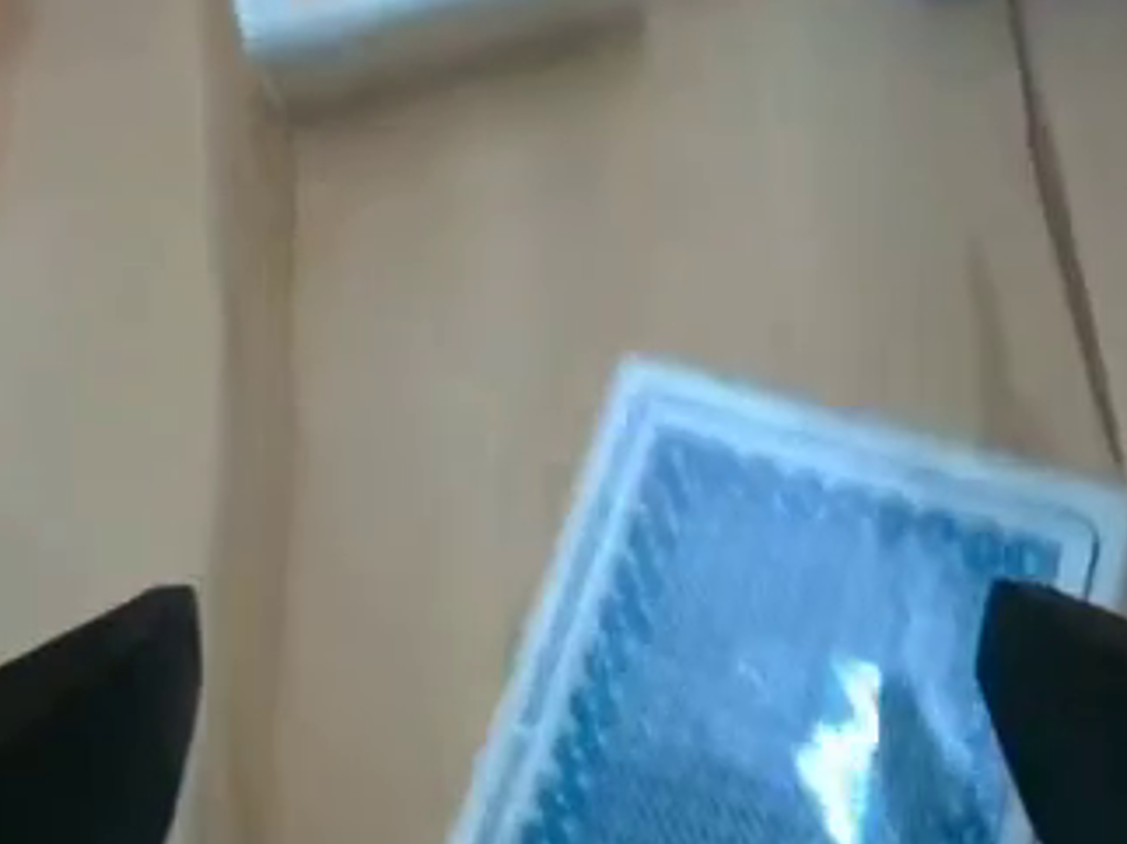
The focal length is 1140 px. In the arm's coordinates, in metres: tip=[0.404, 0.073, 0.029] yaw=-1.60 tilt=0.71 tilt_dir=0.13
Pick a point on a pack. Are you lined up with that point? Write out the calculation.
Pack: pixel (785, 716)
Spot straight below the gripper: (618, 688)
Gap right in the picture ≈ 0.021 m
Gap up in the picture ≈ -0.004 m
Picture right, in the arm's axes = (cos(yaw), sin(yaw)) = (cos(-1.60), sin(-1.60)) = (-0.029, -1.000)
Picture up, in the arm's axes = (-sin(yaw), cos(yaw)) = (1.000, -0.029)
Move = gap right × picture right + gap up × picture up = 0.021 × (-0.029, -1.000) + (-0.004) × (1.000, -0.029) = (-0.005, -0.021) m
New position = tip + move = (0.404, 0.073) + (-0.005, -0.021) = (0.399, 0.052) m
Length of the move = √((-0.005)² + (-0.021)²) = 0.022 m
Lined up (within 0.02 m)? 0.022 ≥ 0.02, so no
